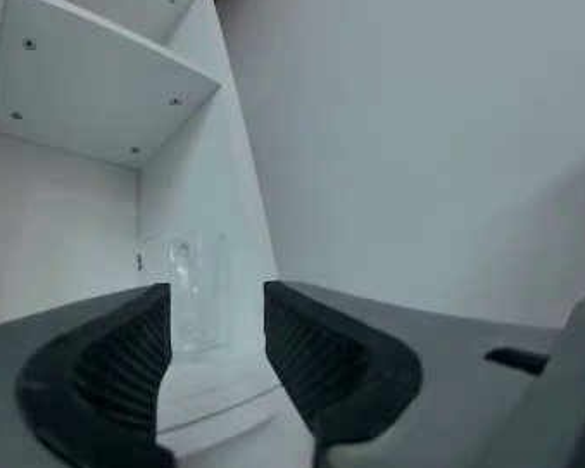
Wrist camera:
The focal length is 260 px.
Input: If I'm looking through this camera, how far away is the surface at [69, 282] (inches)? Answer in JSON.
Output: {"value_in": 11.1}
Input: Which one's nearer, the surface at [342, 208] or the surface at [197, 40]? Answer in JSON.
Output: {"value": "surface at [197, 40]"}
Input: How far away does the surface at [209, 192] sit from the point where this was shot (inches)? Answer in JSON.
Output: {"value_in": 11.0}
Input: Depth check: is the surface at [383, 182] in front of the surface at [4, 280] from the camera's point of view? Answer in JSON.
Output: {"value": false}
Input: What's the depth of the surface at [421, 365] in this frame (inches)? Answer in JSON.
Output: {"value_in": 2.2}
Input: The surface at [69, 282] to the surface at [209, 192], how far (inches)? Answer in JSON.
Output: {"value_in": 9.4}
